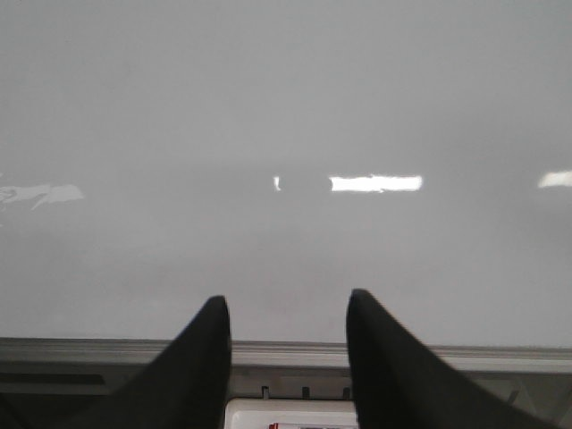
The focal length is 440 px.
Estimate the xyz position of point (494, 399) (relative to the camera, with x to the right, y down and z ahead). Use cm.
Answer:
(3.2, 3.0, 6.8)

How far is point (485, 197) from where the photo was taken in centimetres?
31.1

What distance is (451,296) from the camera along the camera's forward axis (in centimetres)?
32.0

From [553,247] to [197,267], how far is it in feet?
0.842

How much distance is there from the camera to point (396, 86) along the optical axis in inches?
12.02

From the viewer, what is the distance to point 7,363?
33.8cm

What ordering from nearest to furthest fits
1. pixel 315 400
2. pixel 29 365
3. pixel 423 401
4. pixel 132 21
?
pixel 423 401
pixel 132 21
pixel 29 365
pixel 315 400

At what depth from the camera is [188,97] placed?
314 millimetres

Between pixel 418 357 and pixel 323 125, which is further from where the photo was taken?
pixel 323 125

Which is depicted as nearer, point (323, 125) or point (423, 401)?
point (423, 401)

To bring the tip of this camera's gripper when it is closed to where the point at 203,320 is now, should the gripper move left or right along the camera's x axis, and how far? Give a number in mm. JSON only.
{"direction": "left", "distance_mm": 20}

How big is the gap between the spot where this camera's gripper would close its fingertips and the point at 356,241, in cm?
20.8

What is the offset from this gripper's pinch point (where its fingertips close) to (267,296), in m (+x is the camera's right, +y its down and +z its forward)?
(-0.017, 0.036, 0.210)

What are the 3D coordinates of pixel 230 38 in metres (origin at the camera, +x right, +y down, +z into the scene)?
(-0.042, -0.117, 0.309)

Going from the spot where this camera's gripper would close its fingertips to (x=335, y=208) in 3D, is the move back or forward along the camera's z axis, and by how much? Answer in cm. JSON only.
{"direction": "forward", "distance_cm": 20.0}

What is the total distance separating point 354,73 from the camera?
306mm

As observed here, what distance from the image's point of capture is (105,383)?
42.4 cm

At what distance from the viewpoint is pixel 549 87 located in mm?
301

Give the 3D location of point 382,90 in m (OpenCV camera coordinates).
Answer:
(0.065, -0.080, 0.306)

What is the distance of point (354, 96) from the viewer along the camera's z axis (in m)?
0.308

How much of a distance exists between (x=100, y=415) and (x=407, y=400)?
4.6 centimetres

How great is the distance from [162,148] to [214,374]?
0.826 feet

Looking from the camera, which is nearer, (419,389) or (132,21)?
(419,389)

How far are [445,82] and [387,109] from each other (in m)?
0.043

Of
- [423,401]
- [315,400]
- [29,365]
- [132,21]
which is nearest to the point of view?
[423,401]

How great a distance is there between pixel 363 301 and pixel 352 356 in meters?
0.014
